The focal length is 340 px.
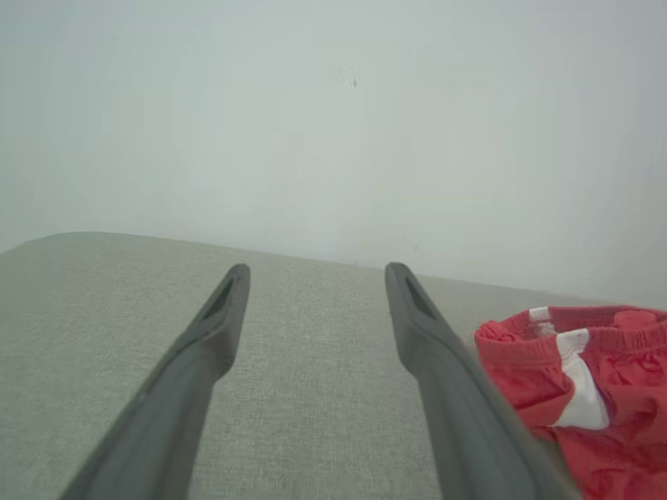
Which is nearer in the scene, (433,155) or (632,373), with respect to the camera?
(632,373)

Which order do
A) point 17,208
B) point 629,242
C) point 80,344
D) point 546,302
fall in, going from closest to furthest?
1. point 80,344
2. point 546,302
3. point 17,208
4. point 629,242

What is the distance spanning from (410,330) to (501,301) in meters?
0.430

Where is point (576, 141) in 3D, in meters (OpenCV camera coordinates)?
(0.426, -0.191, 0.614)

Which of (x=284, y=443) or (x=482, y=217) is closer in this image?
(x=284, y=443)

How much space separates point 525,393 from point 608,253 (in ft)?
2.078

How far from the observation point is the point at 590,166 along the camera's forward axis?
633 mm

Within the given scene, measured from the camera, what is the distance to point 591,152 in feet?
2.043

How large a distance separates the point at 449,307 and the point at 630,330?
0.198m

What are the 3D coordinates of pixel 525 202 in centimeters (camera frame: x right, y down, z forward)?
(35.7, -8.9, 65.1)

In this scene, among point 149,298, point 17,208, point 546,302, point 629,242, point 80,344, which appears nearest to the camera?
point 80,344

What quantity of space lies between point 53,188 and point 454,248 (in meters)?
0.763

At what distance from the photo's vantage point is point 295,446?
0.706 feet

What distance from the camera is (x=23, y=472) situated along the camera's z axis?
17.0 cm

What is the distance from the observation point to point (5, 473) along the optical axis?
168mm

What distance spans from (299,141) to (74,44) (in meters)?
0.384

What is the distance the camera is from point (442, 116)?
583 millimetres

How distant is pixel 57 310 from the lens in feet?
0.949

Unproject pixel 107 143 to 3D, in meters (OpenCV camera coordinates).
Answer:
(-0.390, -0.185, 0.557)

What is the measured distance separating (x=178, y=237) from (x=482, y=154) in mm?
576

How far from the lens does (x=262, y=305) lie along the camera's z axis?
347mm

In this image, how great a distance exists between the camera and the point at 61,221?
599 mm

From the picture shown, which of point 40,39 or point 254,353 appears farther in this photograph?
point 40,39
